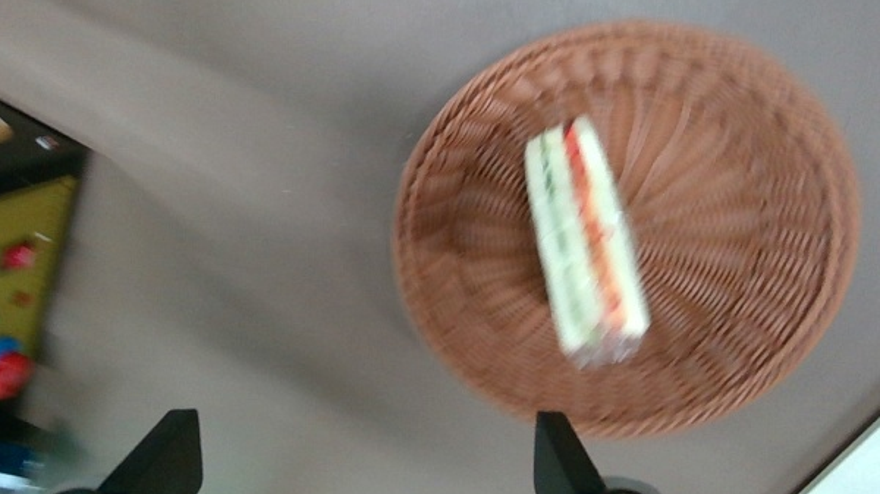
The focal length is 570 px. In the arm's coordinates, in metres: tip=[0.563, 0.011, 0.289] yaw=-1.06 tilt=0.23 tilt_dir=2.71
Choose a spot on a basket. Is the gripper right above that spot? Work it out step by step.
Basket: pixel (455, 214)
Where the gripper would land: (464, 197)
Error right in the picture ≈ -0.007 m
Error up in the picture ≈ -0.013 m
Picture right, in the arm's axes = (cos(yaw), sin(yaw)) = (cos(-1.06), sin(-1.06)) = (0.489, -0.872)
Picture up, in the arm's axes = (-sin(yaw), cos(yaw)) = (0.872, 0.489)
Move = error right * picture right + error up * picture up = -0.007 * (0.489, -0.872) + (-0.013) * (0.872, 0.489) = (-0.015, 0.000) m
New position = tip + move = (0.563, 0.011) + (-0.015, 0.000) = (0.548, 0.011) m
Distance to move = sqrt((-0.015)^2 + 0.000^2) = 0.015 m
Lined up (within 0.02 m)? 0.015 < 0.02, so yes
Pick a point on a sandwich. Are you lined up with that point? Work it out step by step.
Sandwich: pixel (587, 244)
Where the gripper would land: (464, 197)
Error right in the picture ≈ 0.081 m
Error up in the picture ≈ -0.007 m
Picture right, in the arm's axes = (cos(yaw), sin(yaw)) = (cos(-1.06), sin(-1.06)) = (0.489, -0.872)
Picture up, in the arm's axes = (-sin(yaw), cos(yaw)) = (0.872, 0.489)
Move = error right * picture right + error up * picture up = 0.081 * (0.489, -0.872) + (-0.007) * (0.872, 0.489) = (0.034, -0.074) m
New position = tip + move = (0.563, 0.011) + (0.034, -0.074) = (0.597, -0.063) m
Distance to move = sqrt(0.034^2 + (-0.074)^2) = 0.081 m
Lined up (within 0.02 m)? 0.081 >= 0.02, so no
